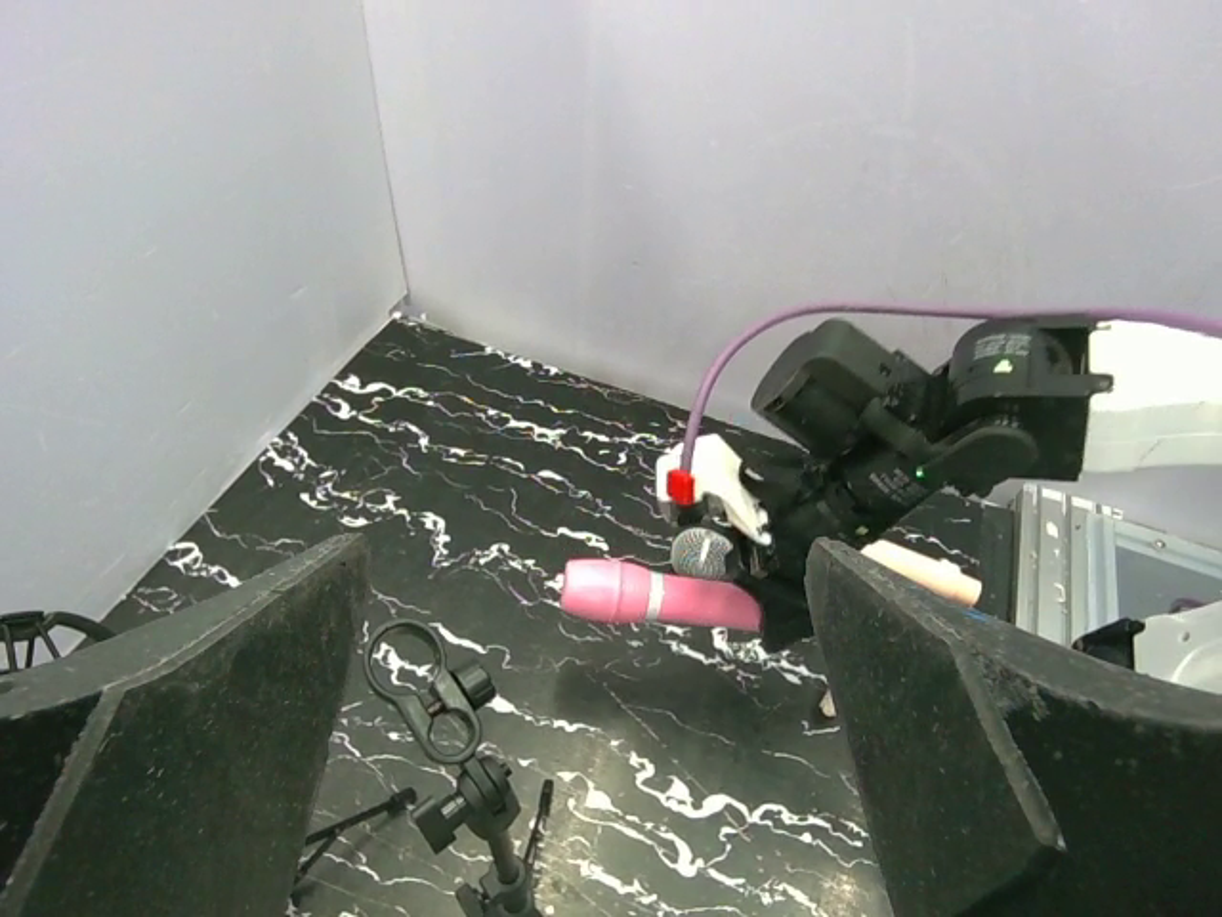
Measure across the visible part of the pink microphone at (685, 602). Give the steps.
Actual size ≈ 14.3 cm
Opposite edges: (564, 585), (761, 613)
Size in the image = √((761 − 564)² + (613 − 585)²) = 199 px
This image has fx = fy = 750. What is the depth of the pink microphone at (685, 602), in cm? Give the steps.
Depth = focal length × actual size ÷ size in the image = 750 × 14.3 ÷ 199 = 53.9 cm
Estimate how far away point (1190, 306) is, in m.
0.566
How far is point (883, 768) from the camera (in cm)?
11.2
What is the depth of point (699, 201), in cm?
69.1
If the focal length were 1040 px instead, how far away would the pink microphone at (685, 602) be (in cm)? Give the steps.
Depth = focal length × actual size ÷ size in the image = 1040 × 14.3 ÷ 199 = 74.7 cm
